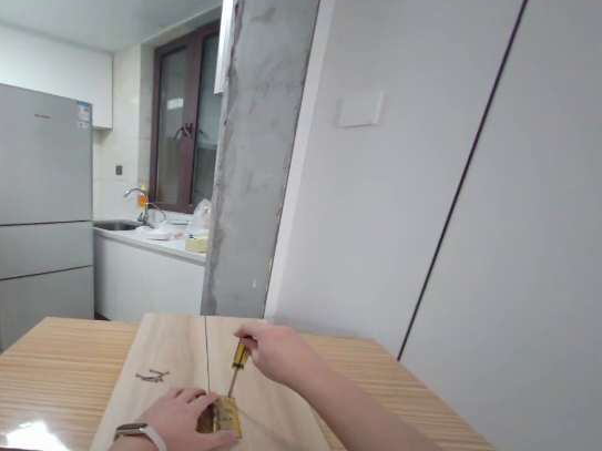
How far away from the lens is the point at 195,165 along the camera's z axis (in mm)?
2221

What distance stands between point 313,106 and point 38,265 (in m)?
1.52

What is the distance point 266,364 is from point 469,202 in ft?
2.21

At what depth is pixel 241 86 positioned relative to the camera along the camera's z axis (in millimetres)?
1051

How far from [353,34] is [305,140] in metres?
0.29

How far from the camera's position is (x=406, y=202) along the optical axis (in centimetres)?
93.8

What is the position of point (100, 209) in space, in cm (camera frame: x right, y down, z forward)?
(-169.3, -21.9, 269.7)

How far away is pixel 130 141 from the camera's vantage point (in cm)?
239.9

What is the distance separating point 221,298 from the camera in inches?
46.37

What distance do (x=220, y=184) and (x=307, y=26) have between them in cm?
52.8

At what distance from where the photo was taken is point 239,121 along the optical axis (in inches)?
42.04

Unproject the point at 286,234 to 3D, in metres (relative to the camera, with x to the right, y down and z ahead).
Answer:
(-0.048, 0.035, 1.092)

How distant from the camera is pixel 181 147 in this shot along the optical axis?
2244 mm

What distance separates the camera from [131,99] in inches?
91.45

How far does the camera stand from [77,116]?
144.1 cm

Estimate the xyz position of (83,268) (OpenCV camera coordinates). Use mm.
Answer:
(-1192, 306, 1676)
